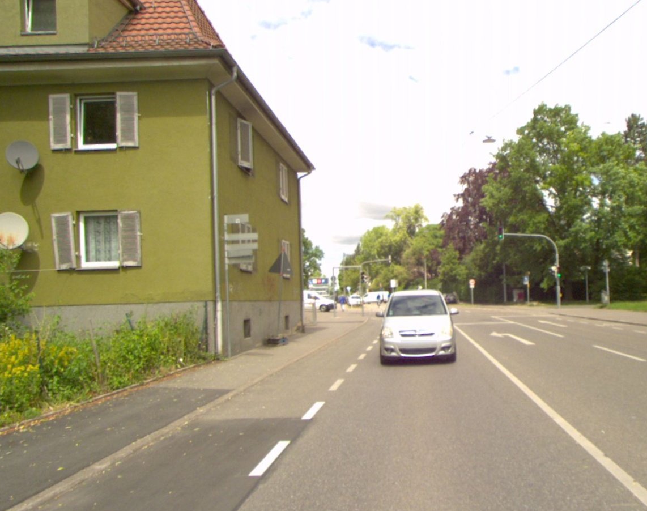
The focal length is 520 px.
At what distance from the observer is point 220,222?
13.1m

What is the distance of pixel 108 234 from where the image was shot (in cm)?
1330

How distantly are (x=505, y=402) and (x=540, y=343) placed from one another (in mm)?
8492

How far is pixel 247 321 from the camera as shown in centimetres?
1464

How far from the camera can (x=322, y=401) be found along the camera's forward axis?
8153 mm

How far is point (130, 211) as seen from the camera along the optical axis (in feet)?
42.2

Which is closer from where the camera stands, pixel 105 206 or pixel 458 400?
pixel 458 400

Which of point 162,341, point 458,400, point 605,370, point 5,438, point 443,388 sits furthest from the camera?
point 162,341

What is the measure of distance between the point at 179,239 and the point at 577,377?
9096 millimetres

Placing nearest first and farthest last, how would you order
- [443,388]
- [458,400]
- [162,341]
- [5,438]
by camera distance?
[5,438]
[458,400]
[443,388]
[162,341]

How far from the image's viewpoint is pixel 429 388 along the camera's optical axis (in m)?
8.48

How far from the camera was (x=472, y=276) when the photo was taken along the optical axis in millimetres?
60273

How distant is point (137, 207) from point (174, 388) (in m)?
4.86

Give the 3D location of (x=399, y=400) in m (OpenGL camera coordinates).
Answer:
(1.20, -2.25, -7.74)

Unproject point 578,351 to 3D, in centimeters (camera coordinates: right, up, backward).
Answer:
(648, -241, -1198)

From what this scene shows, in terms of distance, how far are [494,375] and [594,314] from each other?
69.7 feet

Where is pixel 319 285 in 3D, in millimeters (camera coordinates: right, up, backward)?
(49, -3307, -56838)

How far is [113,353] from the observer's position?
9569 millimetres

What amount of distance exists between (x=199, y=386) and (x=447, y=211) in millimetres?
71348

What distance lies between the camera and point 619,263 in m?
42.3

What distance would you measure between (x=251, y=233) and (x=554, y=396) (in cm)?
1008

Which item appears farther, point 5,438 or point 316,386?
point 316,386

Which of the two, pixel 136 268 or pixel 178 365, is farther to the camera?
pixel 136 268
